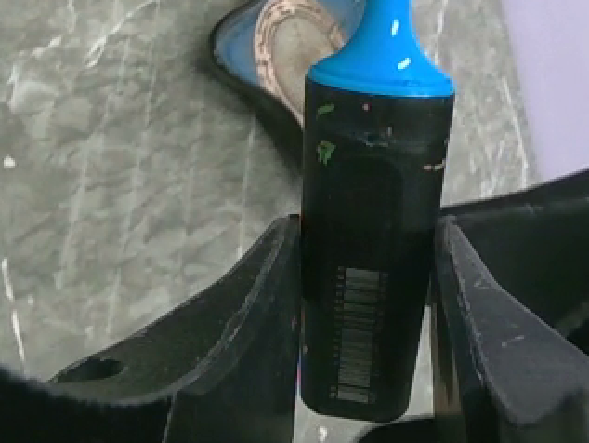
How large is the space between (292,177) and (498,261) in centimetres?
30.6

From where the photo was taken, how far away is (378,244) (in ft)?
0.450

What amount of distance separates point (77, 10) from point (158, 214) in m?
0.111

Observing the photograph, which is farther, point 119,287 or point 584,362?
point 119,287

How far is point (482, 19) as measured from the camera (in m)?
0.732

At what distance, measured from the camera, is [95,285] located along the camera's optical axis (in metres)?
0.365

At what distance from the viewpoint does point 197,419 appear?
0.068 metres

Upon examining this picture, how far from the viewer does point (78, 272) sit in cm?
35.9

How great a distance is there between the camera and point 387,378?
0.152 m

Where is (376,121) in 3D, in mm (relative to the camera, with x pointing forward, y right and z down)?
(127, 14, -17)

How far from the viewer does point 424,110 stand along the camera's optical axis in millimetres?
125

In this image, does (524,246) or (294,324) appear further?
(524,246)

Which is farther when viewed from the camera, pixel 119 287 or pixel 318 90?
pixel 119 287

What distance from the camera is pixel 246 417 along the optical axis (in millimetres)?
88

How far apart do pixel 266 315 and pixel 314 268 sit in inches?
1.76

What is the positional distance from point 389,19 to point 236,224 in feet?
1.048

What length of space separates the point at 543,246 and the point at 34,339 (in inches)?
9.50

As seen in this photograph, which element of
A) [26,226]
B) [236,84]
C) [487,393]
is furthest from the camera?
[236,84]

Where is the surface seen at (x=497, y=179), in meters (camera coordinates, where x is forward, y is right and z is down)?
(0.698, 0.200, -0.041)

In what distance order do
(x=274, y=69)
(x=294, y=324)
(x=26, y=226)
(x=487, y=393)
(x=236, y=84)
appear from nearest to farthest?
(x=487, y=393)
(x=294, y=324)
(x=26, y=226)
(x=236, y=84)
(x=274, y=69)

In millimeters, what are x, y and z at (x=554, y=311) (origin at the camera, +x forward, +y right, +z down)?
(187, 68, 24)

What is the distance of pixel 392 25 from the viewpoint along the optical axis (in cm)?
12.3

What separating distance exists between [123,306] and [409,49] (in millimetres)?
278
